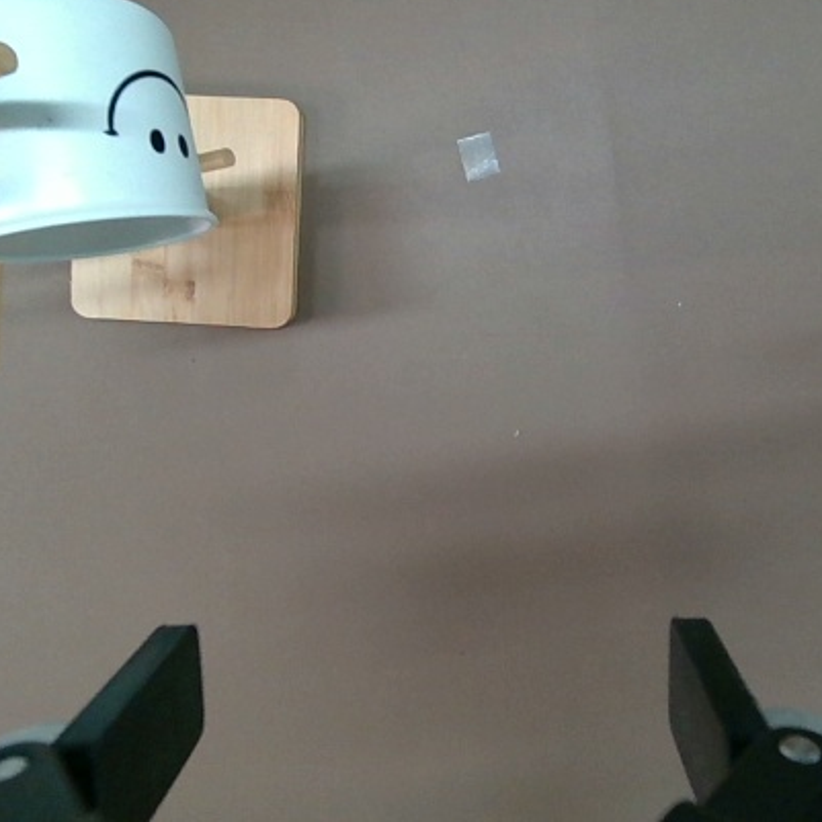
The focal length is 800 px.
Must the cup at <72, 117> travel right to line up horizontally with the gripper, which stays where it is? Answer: Yes.
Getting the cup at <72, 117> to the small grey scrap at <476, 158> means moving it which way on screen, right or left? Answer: Right.
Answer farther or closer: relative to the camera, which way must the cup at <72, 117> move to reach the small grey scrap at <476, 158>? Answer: Farther.
